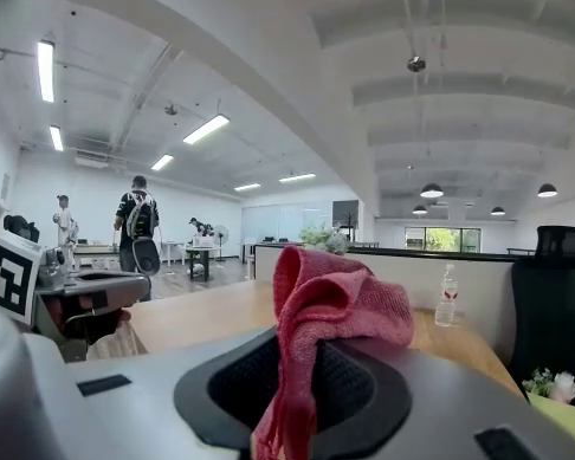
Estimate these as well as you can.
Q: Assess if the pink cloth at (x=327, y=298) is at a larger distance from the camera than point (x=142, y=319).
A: no
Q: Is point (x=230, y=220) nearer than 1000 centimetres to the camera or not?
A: yes
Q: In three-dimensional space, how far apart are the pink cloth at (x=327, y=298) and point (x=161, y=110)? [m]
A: about 4.432 metres
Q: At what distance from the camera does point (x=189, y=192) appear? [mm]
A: about 5704 millimetres
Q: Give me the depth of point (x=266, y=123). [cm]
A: about 366.8 centimetres
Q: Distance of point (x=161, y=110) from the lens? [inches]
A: about 111.2 inches
